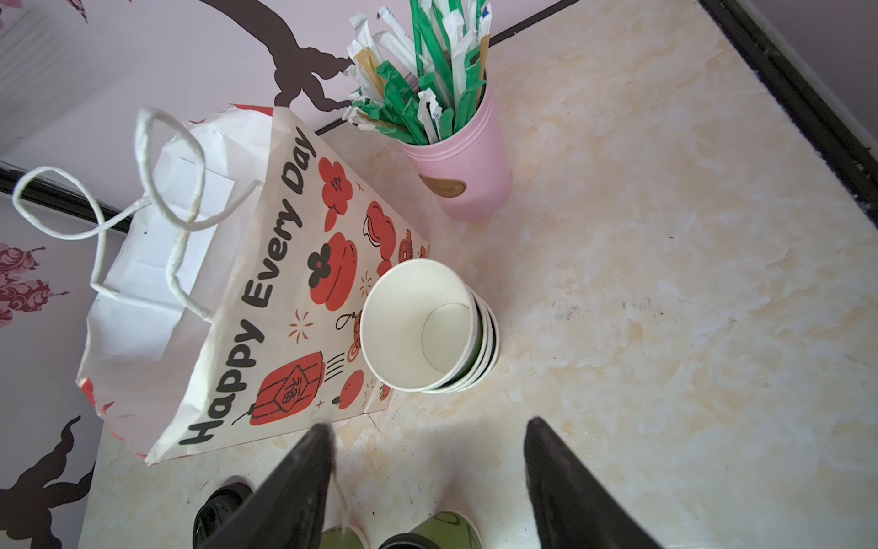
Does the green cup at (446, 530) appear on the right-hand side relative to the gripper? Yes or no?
yes
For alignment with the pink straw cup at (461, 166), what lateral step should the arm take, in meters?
right 0.039 meters
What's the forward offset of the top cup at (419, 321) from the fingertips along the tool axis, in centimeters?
17.8 centimeters
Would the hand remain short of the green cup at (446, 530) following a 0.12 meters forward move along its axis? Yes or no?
no
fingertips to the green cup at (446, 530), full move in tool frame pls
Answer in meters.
right 0.019 meters, then down 0.230 meters, then forward 0.078 meters
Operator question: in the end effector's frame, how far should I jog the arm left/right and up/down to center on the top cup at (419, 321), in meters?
left 0.004 meters, then down 0.094 meters
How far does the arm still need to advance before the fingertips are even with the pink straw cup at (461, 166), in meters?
0.255 meters
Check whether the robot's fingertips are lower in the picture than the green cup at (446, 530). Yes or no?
no
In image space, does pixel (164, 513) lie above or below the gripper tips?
below
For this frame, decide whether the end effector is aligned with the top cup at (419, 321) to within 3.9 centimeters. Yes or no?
no
